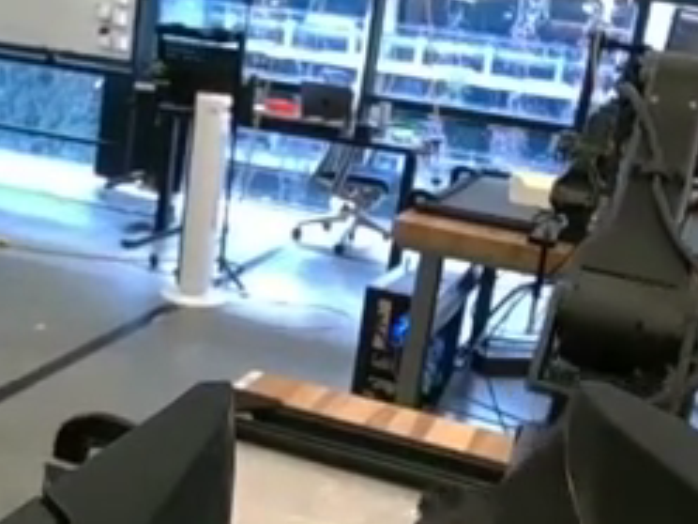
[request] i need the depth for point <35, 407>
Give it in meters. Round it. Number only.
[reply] 2.70
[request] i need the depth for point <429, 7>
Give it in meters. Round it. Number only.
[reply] 4.75
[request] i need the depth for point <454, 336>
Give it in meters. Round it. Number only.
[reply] 2.88
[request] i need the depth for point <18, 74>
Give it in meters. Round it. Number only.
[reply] 5.21
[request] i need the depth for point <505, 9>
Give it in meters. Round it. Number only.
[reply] 4.67
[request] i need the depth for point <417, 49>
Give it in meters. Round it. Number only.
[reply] 4.78
